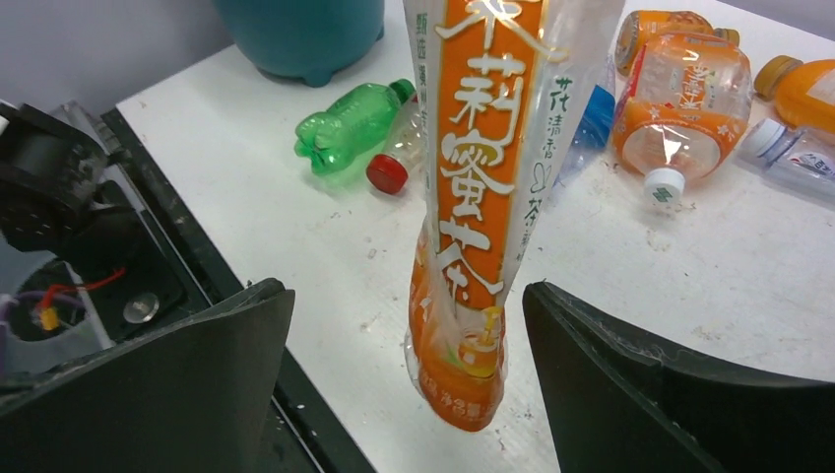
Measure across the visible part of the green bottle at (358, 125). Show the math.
True size: about 5.7 cm
Edges: (340, 98), (372, 146)
Size in the image = sqrt((372 - 340)^2 + (146 - 98)^2) = 58 px
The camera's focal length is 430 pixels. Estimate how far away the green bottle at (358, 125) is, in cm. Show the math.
Depth = focal length * true size / size in the image = 430 * 5.7 / 58 = 42.3 cm
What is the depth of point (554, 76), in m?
0.089
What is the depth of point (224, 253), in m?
0.414
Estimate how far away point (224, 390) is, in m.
0.097
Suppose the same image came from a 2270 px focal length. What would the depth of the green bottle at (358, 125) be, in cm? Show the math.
Depth = focal length * true size / size in the image = 2270 * 5.7 / 58 = 223.1 cm
